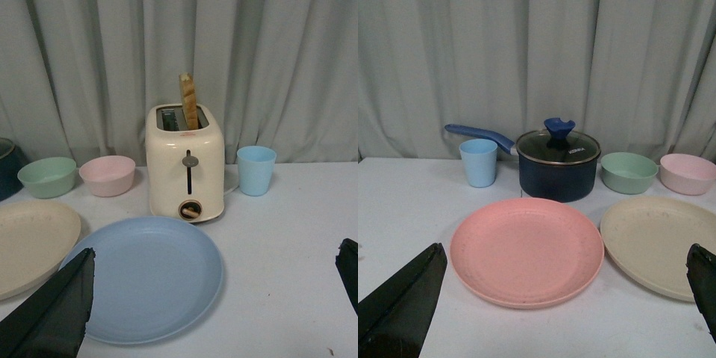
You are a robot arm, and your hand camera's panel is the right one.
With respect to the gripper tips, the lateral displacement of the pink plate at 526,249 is 1.9cm left.
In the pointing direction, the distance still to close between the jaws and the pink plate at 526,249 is 27.9cm.
